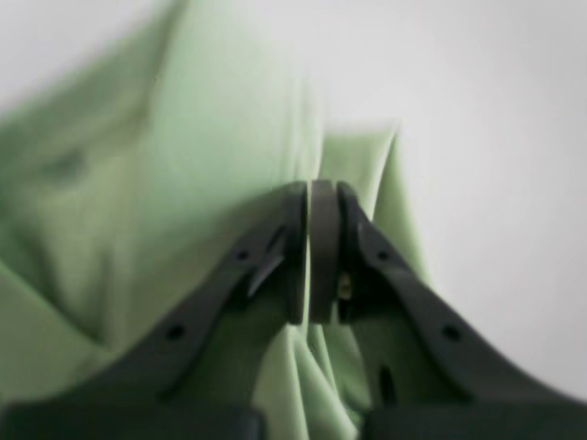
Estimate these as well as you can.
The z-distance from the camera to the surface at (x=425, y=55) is 139 mm.
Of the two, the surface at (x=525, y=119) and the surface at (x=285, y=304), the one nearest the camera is the surface at (x=285, y=304).
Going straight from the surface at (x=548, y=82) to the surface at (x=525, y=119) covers 17 mm.
